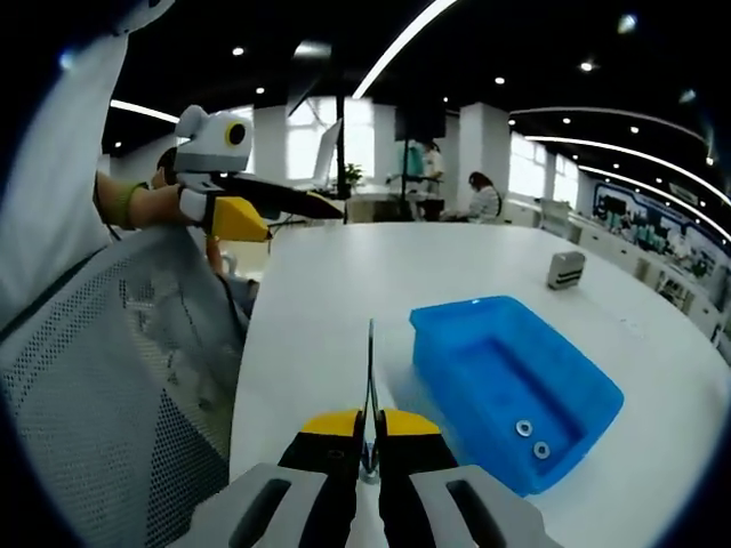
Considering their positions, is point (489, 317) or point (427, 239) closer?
point (489, 317)

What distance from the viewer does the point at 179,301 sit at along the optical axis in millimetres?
175

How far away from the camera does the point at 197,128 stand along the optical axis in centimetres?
14.8

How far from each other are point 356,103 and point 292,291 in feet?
15.313

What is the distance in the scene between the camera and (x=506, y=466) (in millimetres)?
87

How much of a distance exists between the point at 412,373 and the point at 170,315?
22.3 centimetres

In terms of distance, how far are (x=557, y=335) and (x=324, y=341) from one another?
224 millimetres

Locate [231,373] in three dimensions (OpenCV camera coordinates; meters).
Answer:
(-0.135, 0.080, 0.201)

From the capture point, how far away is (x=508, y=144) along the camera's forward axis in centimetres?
313.7

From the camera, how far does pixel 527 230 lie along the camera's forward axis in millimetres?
870

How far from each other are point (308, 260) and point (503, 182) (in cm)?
436.8

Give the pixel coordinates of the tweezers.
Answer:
(370,364)

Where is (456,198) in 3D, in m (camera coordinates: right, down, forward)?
(1.769, -1.909, 4.376)

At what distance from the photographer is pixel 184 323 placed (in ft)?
0.560

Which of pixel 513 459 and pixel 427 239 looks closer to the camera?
pixel 513 459

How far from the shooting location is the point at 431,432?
8.0 centimetres

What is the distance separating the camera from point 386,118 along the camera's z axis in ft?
12.103

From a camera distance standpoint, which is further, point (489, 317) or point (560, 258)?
point (560, 258)
